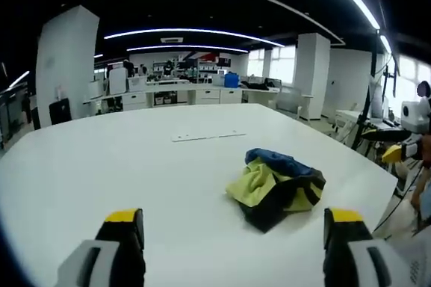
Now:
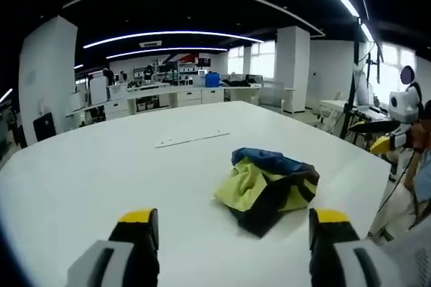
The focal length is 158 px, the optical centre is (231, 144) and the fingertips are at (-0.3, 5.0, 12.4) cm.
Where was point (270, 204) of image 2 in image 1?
[277, 203]
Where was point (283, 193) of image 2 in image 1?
[289, 195]
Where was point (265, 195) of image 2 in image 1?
[273, 194]
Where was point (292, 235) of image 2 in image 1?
[295, 234]
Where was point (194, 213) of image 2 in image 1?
[205, 205]
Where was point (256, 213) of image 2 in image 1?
[263, 210]
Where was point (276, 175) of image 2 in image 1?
[285, 176]
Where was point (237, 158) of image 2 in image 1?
[250, 158]
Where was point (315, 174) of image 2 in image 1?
[322, 179]
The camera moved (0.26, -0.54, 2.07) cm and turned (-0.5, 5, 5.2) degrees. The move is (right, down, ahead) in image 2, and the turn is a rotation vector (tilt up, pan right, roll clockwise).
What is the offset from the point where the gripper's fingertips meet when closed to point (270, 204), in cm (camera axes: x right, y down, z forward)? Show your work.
Match in image 1: (277, 203)
Lens distortion: small
Corrected for the turn = (277, 203) rotated by (0.5, -5, -5.2) degrees = (267, 196)
Disparity in y = 196 − 204 = -8 px, too small to triangulate
Estimated depth ≈ 26.0 cm
Right of the camera ≈ 6.9 cm
Down from the camera ≈ 10.6 cm
Offset = (right, down, depth) − fingertips = (6.9, 10.6, 26.0) − (-0.3, 5.0, 12.4) = (7.2, 5.6, 13.6) cm
Is that point where the fingertips would close? no
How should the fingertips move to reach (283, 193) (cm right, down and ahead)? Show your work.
Match in image 1: (289, 195)
Lens distortion: small
Corrected for the turn = (289, 195) rotated by (0.5, -5, -5.2) degrees = (278, 187)
Disparity in y = 187 − 193 = -6 px, too small to triangulate
Estimated depth ≈ 27.0 cm
Right of the camera ≈ 9.5 cm
Down from the camera ≈ 9.0 cm
Offset = (right, down, depth) − fingertips = (9.5, 9.0, 27.0) − (-0.3, 5.0, 12.4) = (9.8, 4.0, 14.6) cm
Is that point where the fingertips would close? no
